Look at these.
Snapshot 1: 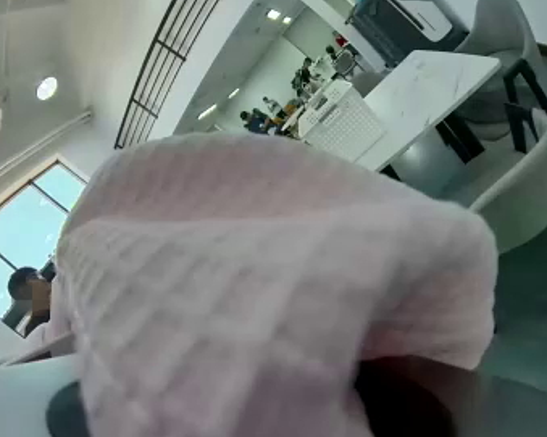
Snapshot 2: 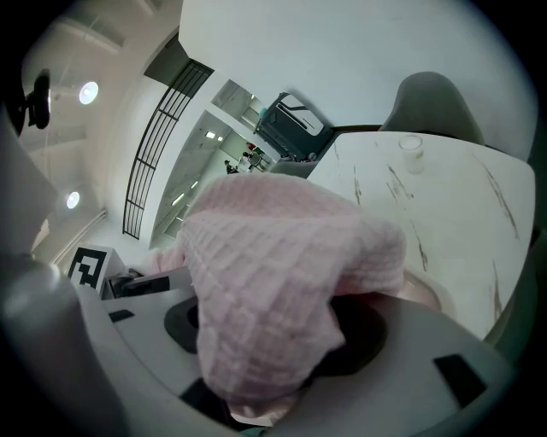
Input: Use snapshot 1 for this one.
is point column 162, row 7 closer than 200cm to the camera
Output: No.
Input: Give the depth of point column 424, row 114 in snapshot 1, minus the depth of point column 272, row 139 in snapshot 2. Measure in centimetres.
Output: -161cm.
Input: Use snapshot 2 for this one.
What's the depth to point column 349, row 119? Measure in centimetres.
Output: About 135cm.
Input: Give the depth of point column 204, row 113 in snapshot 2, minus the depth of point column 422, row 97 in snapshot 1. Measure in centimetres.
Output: 173cm.
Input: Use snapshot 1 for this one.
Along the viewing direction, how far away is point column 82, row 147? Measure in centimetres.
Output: About 503cm.
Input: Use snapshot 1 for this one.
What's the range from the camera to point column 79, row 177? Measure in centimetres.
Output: About 495cm.
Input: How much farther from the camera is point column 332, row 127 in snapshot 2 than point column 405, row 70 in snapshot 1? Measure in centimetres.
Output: 79cm.
